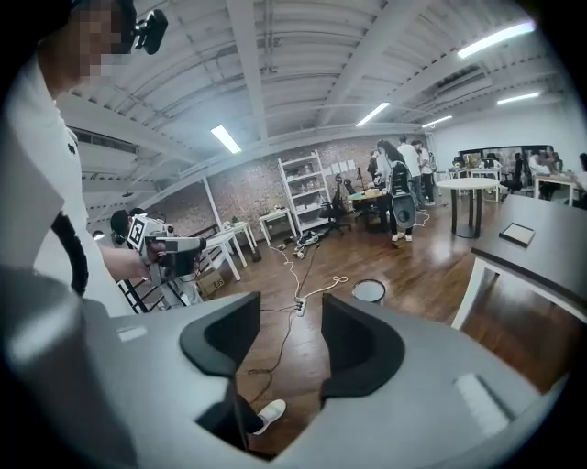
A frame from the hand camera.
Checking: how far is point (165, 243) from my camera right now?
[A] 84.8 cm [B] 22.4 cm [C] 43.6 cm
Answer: B
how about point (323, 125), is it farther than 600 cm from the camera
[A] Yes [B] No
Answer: B
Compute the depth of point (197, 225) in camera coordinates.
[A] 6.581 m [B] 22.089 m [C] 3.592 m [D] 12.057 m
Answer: C
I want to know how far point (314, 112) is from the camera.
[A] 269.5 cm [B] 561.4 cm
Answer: A
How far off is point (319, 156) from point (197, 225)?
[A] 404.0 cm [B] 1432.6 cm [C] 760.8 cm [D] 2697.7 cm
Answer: A
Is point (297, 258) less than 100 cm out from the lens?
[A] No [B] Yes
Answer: A
